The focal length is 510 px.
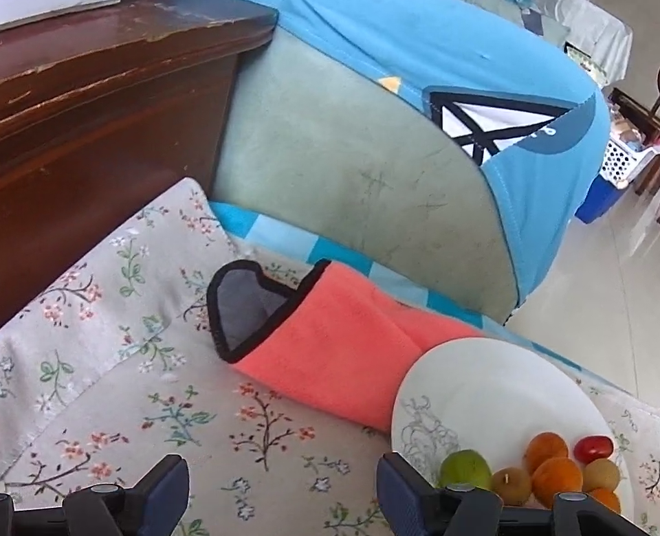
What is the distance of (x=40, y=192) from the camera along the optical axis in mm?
245

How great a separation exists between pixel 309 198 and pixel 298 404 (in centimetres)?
22.1

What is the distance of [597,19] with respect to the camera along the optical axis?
195.0 cm

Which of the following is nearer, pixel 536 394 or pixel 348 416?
pixel 348 416

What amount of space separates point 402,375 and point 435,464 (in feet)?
0.208

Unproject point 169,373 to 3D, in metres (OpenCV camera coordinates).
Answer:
(-0.098, 0.064, 0.299)

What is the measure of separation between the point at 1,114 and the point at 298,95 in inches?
11.23

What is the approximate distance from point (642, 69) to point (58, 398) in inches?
185.83

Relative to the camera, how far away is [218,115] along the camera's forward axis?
42.4cm

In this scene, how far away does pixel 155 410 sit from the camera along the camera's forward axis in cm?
27.3

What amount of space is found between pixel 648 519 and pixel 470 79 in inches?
14.73

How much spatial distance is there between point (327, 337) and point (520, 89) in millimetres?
241

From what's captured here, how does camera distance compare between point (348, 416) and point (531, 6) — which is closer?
point (348, 416)

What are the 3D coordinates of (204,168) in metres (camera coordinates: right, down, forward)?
(-0.110, -0.092, 0.446)

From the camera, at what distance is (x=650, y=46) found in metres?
3.499

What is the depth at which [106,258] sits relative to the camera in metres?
0.306

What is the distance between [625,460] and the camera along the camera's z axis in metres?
0.365

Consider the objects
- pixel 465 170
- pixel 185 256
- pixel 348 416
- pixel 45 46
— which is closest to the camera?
pixel 45 46

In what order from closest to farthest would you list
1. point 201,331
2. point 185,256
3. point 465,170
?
point 201,331, point 185,256, point 465,170

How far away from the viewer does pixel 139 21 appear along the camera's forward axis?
275 millimetres

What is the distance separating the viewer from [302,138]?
447mm

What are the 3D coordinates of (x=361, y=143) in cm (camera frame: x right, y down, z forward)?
(2.8, -10.7, 43.1)

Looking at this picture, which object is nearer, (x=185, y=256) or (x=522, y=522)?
(x=522, y=522)
